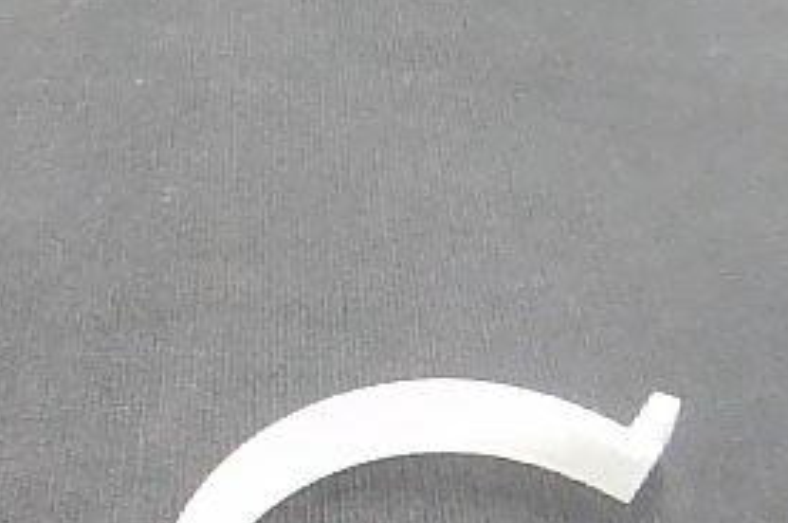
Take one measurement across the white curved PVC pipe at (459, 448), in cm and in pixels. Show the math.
Actual size ≈ 13.0 cm
Edge pixels: (206, 480), (674, 421)
Apparent size = √((674 − 206)² + (480 − 421)²) = 472 px
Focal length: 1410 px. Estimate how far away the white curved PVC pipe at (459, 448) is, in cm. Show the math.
Distance from the camera = focal length × actual size ÷ apparent size = 1410 × 13.0 ÷ 472 = 38.8 cm
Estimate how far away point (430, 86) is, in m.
0.553
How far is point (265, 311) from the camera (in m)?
0.455
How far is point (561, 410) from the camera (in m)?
0.393
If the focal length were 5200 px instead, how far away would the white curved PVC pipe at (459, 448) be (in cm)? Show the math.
Distance from the camera = focal length × actual size ÷ apparent size = 5200 × 13.0 ÷ 472 = 143.2 cm
